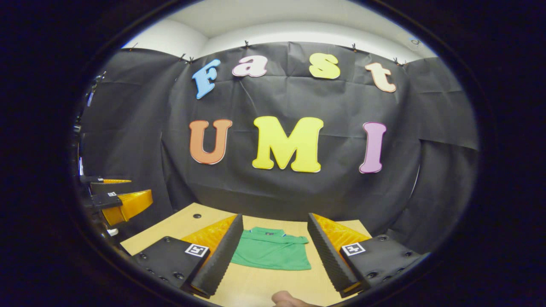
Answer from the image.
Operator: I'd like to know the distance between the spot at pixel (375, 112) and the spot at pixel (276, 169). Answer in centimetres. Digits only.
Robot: 69.6
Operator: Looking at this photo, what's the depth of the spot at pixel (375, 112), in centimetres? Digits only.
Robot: 59.4
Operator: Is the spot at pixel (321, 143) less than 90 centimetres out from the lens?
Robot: Yes.
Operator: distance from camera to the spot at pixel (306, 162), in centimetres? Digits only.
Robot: 67.9
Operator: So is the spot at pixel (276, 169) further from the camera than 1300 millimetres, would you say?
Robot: No.
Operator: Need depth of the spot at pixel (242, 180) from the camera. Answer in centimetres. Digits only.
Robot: 73.5
